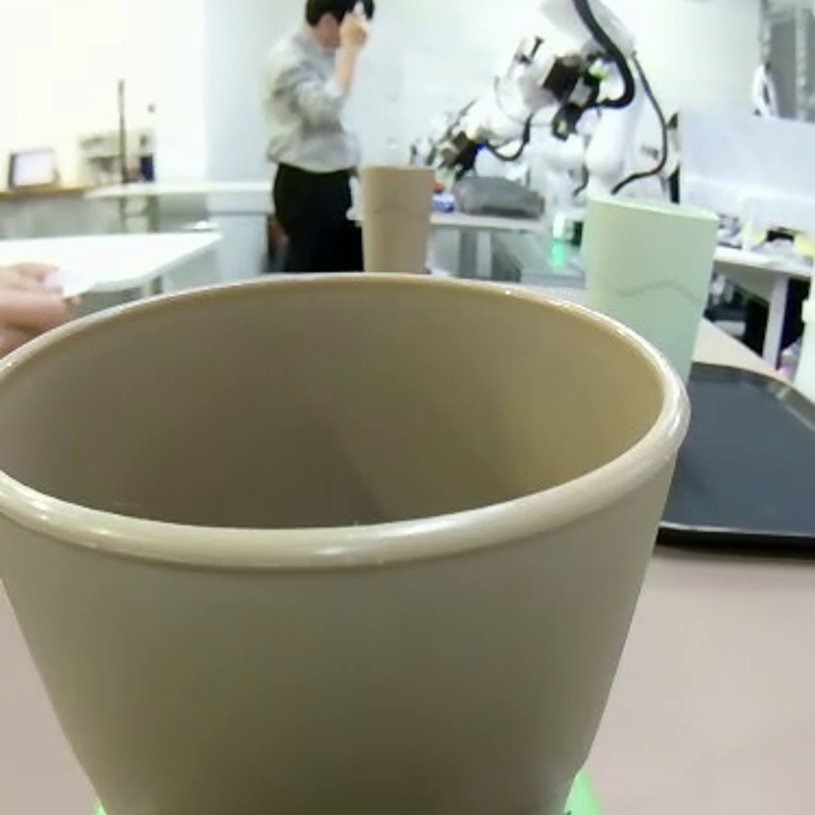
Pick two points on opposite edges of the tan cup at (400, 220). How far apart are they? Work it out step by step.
Actual span ≈ 7.5 cm
Edge pixels: (362, 220), (430, 220)
Apparent span = 430 − 362 = 68 px
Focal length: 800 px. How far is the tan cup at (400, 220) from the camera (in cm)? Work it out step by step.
Distance = focal length × actual span ÷ apparent span = 800 × 7.5 ÷ 68 = 88.2 cm
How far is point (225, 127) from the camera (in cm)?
365.1
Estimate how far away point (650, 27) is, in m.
4.16
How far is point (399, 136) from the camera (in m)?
4.74
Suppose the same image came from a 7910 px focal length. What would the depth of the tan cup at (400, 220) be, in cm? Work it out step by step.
Distance = focal length × actual span ÷ apparent span = 7910 × 7.5 ÷ 68 = 872.4 cm
